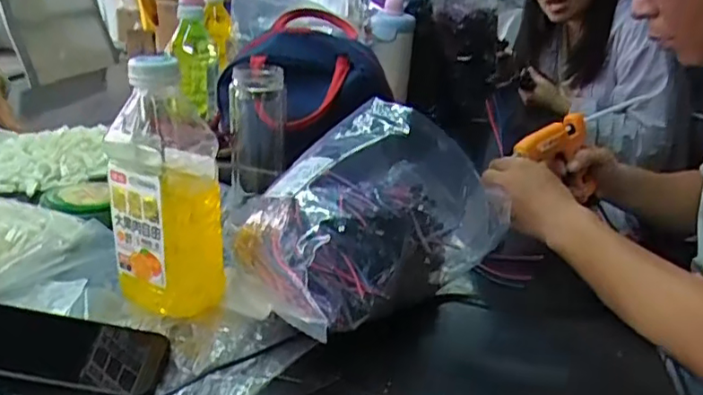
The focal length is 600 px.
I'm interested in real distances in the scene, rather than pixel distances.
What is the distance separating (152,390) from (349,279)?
17.8cm

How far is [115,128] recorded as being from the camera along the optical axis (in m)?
0.507

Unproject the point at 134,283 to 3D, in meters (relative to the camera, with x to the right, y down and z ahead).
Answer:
(-0.200, 0.079, 0.554)

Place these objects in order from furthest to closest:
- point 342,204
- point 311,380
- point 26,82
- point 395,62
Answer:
point 26,82 > point 395,62 > point 342,204 > point 311,380

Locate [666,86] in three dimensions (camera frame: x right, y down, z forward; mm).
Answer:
(632, -222, 1202)

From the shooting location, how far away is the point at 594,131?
1.233 m

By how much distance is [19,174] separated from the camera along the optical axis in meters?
0.844

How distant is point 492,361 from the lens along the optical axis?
0.520 m

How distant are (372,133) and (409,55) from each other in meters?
0.653

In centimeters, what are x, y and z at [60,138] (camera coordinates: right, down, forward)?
(-44.4, -9.0, 91.5)

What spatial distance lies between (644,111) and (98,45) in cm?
192.7

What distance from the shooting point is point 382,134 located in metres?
0.616

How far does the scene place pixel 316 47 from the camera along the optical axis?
81.7cm

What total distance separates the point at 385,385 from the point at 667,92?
3.391ft

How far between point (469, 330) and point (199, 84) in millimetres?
656

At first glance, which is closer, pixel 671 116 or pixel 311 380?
pixel 311 380

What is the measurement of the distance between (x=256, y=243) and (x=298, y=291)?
0.079 metres

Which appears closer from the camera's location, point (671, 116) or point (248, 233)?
point (248, 233)

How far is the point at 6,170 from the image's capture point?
0.855 metres

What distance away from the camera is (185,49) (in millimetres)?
1012

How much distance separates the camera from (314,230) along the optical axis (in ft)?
1.619

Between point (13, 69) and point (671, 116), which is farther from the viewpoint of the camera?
point (13, 69)

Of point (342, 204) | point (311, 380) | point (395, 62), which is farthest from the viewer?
point (395, 62)
